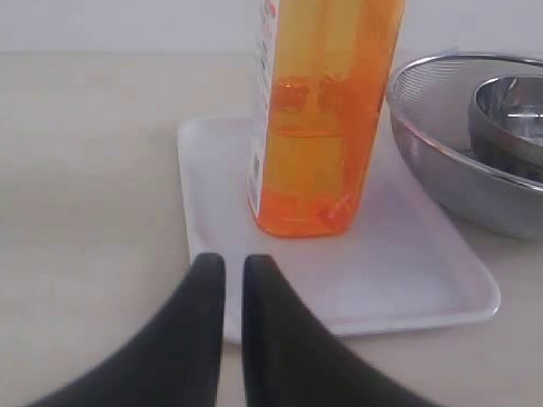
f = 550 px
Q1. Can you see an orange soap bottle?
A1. yes

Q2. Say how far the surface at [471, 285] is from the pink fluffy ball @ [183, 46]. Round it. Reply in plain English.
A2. The camera can't see the pink fluffy ball from here.

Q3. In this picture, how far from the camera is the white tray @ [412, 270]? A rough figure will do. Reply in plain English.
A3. The camera is 387 millimeters from the white tray @ [412, 270].

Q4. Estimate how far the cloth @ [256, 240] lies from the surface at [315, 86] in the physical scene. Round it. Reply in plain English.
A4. I can't spot any cloth.

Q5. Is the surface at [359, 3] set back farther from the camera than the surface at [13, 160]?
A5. no

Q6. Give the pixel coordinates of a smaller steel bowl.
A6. [534, 125]

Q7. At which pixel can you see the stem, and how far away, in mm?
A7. No stem in view, so I can't say.

